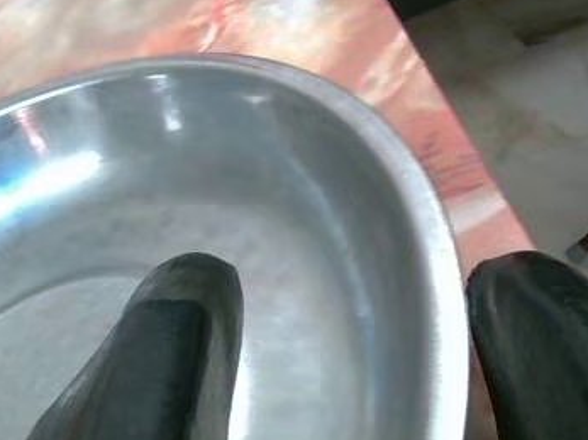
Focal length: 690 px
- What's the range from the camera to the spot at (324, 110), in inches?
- 5.6 in from the camera.
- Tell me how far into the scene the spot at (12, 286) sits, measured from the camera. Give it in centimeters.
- Estimated at 17.8 cm.
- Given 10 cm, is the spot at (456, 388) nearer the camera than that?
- yes
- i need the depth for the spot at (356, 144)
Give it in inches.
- Approximately 5.2 in.
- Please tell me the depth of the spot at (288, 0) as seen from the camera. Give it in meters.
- The spot at (288, 0) sits about 0.240 m away.
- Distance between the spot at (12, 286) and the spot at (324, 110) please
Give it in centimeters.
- 9.6 cm
